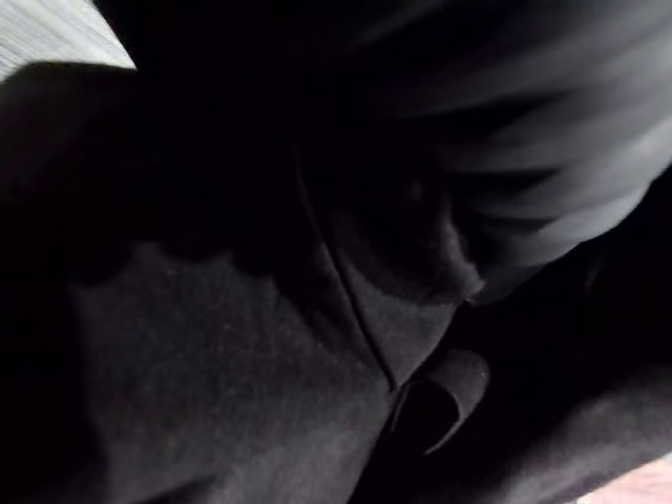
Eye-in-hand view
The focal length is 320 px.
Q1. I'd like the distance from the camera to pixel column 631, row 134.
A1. 0.077 metres

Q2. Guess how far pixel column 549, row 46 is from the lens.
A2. 0.063 metres

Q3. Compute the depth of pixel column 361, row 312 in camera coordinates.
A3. 0.068 metres

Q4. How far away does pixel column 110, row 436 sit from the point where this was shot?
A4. 0.074 metres

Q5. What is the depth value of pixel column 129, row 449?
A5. 0.075 metres

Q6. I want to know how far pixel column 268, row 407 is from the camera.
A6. 0.073 metres

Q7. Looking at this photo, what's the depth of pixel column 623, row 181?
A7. 0.086 metres

